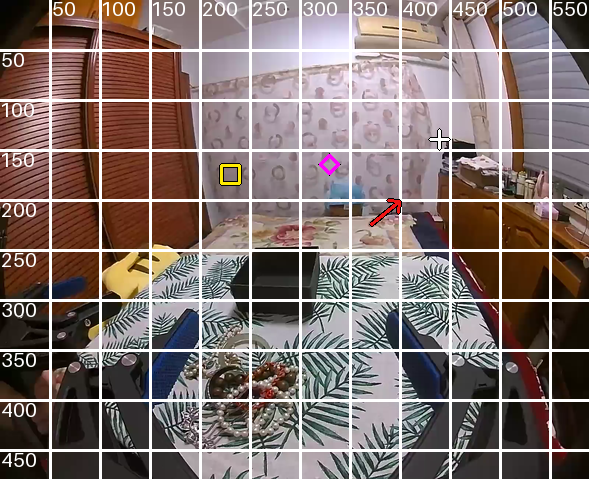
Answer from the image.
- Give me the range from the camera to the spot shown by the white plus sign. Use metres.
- 1.70 meters.
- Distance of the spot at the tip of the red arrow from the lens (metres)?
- 2.03 meters.
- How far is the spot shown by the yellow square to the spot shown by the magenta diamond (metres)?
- 1.04 meters.
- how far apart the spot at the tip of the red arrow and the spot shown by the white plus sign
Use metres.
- 0.79 meters.
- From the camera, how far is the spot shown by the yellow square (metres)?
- 2.27 meters.
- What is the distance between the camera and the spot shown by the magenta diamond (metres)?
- 2.08 meters.
